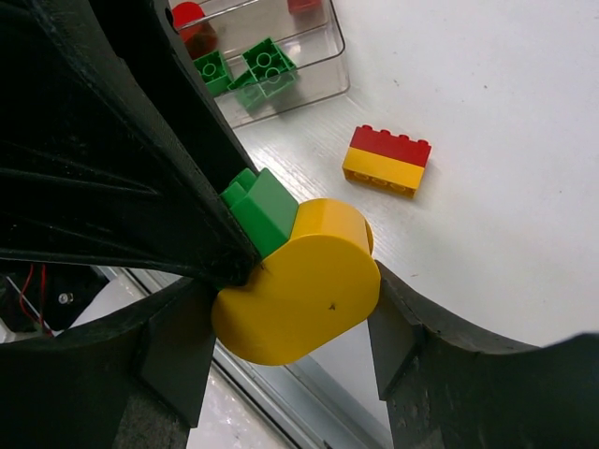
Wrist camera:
<question>Along the viewing direction, how far away is the green brick at pixel (263, 206)? [inches]</question>
<answer>about 4.5 in</answer>
<question>is the gripper right of the yellow brick at pixel (381, 172)
Reply YES or NO.</question>
<answer>NO</answer>
<question>Guess how far the yellow brick at pixel (381, 172) is from the lens. [inches]</question>
<answer>about 11.7 in</answer>
<question>My fingers vs the green brick at pixel (263, 206): how far apart, left to right? [inches]</question>
<answer>0.3 in left</answer>
